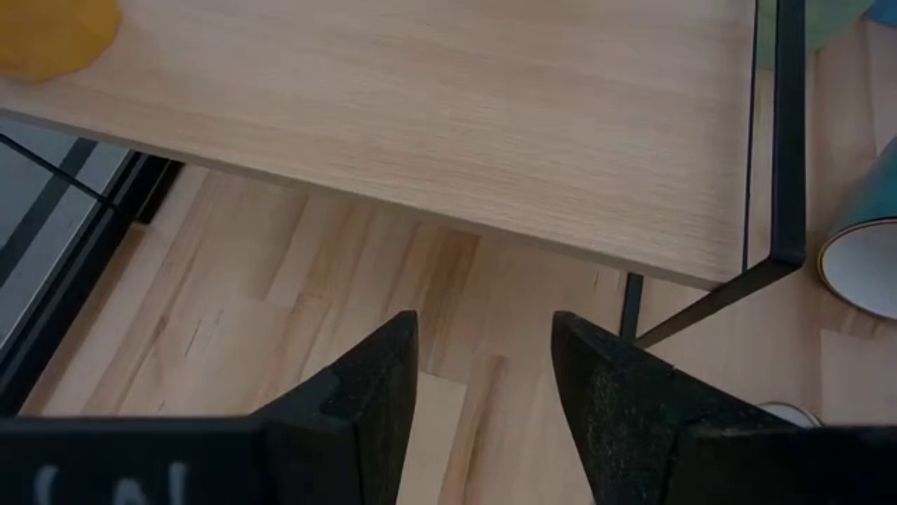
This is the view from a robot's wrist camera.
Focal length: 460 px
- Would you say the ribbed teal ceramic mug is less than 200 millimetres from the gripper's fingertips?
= Nope.
